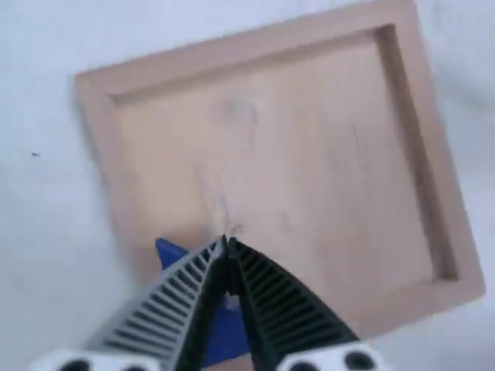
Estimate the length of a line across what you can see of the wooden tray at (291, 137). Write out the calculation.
Actual span ≈ 13.0 cm
Edges: (116, 232), (447, 148)
Span in the image = √((447 - 116)² + (232 - 148)²) = 341 px
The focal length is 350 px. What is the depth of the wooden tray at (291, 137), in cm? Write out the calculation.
Depth = focal length · actual span / span in the image = 350 · 13.0 / 341 = 13.3 cm
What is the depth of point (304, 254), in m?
0.133
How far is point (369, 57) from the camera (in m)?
0.134
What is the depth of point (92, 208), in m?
0.125
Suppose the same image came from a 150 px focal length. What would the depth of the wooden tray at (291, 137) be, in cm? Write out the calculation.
Depth = focal length · actual span / span in the image = 150 · 13.0 / 341 = 5.7 cm
